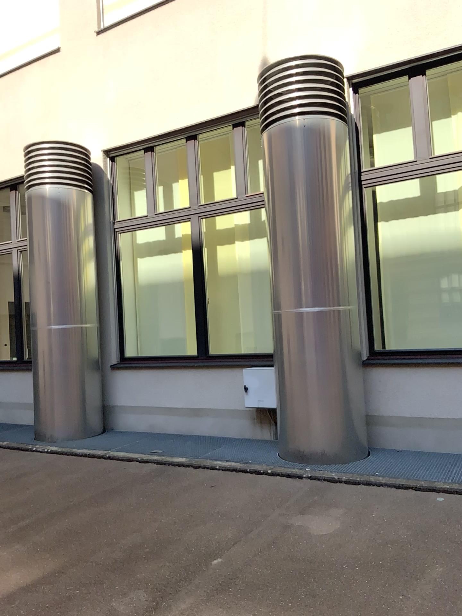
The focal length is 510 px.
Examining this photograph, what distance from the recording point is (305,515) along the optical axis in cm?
335

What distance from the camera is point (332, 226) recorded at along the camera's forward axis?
4488mm

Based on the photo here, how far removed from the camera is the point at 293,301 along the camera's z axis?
4.39 m

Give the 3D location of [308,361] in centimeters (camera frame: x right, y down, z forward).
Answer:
(64, 46, 436)

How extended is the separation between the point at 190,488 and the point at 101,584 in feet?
4.65

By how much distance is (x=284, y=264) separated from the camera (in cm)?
441

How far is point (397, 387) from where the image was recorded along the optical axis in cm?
487

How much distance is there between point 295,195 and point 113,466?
295cm

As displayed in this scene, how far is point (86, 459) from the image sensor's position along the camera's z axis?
4.98 meters

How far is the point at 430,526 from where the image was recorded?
306 centimetres

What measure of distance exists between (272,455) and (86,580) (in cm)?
224

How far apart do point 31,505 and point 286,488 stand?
1.92 m

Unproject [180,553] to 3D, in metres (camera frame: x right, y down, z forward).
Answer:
(-0.29, 1.41, 2.93)

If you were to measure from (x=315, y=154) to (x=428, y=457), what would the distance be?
2770 mm

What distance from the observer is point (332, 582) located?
2.51 meters

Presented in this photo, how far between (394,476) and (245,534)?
53.7 inches

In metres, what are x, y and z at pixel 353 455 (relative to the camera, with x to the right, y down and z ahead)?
(1.08, 1.31, 4.55)

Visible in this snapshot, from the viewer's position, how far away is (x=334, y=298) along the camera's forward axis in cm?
449
